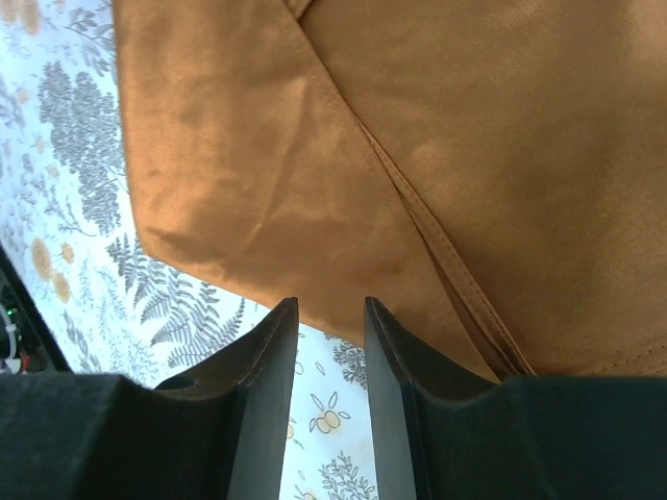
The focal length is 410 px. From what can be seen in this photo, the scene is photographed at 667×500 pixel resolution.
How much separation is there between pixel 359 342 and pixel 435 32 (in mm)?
132

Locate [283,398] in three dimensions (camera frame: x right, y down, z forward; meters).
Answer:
(-0.013, 0.039, 0.110)

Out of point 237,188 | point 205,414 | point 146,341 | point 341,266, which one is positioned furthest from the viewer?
point 146,341

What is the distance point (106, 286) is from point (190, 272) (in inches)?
4.99

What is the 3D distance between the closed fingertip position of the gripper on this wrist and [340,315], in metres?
0.041

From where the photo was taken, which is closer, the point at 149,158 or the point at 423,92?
the point at 423,92

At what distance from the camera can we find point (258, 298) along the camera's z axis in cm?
21.3

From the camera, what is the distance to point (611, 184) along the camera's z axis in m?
0.129

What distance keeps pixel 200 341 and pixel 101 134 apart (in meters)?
0.162

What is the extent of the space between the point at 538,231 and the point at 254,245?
12.8 centimetres

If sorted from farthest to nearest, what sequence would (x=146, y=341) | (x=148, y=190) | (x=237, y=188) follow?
(x=146, y=341), (x=148, y=190), (x=237, y=188)

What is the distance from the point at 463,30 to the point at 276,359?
0.429 feet

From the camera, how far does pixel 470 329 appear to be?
0.521 ft

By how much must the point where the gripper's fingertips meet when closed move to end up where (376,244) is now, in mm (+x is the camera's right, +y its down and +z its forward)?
(19, -23, 25)

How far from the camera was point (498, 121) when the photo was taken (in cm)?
14.5

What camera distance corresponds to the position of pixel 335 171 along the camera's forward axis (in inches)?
7.09

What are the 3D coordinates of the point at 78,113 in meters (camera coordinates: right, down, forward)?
(-0.189, -0.105, 0.299)

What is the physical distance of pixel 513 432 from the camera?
0.034 metres

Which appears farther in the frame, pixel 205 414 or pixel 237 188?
pixel 237 188

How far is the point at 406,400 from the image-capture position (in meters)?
0.064

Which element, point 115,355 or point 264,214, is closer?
point 264,214

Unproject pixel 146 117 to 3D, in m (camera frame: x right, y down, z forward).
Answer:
(-0.101, -0.074, 0.219)

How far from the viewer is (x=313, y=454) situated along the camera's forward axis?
0.735 ft

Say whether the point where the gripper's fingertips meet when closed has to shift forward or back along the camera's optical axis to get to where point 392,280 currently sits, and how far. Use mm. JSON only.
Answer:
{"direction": "forward", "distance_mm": 25}

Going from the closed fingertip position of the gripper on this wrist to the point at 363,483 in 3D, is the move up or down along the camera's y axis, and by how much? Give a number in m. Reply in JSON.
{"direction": "down", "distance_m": 0.098}

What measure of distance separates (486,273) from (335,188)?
0.073 metres

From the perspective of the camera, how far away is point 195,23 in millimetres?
196
